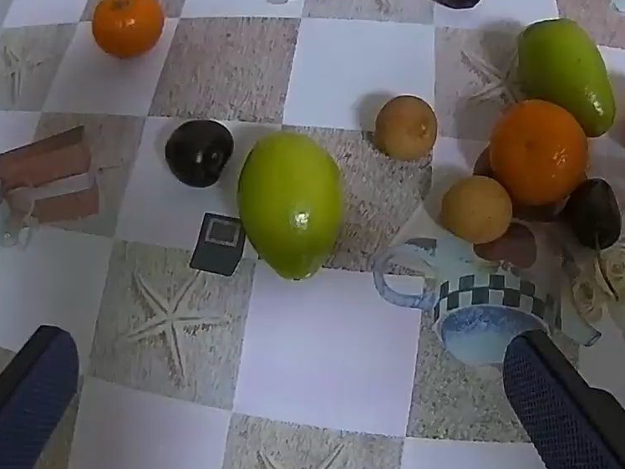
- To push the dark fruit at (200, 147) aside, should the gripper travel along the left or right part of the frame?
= left
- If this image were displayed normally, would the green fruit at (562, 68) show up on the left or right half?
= right
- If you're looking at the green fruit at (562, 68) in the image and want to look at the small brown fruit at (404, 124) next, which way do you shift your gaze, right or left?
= left
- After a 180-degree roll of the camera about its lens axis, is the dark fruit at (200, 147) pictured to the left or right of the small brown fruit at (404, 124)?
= right
